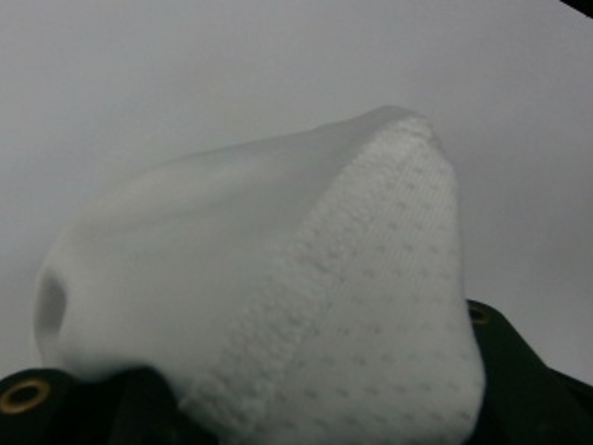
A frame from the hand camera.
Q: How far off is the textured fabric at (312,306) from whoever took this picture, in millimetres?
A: 66 millimetres
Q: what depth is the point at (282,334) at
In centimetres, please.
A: 6.4 centimetres
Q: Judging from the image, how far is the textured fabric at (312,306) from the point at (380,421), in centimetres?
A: 2.0 centimetres
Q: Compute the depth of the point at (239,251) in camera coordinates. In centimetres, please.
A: 7.4 centimetres
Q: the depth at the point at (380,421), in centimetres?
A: 6.2 centimetres
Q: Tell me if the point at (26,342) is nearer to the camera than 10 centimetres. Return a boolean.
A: false
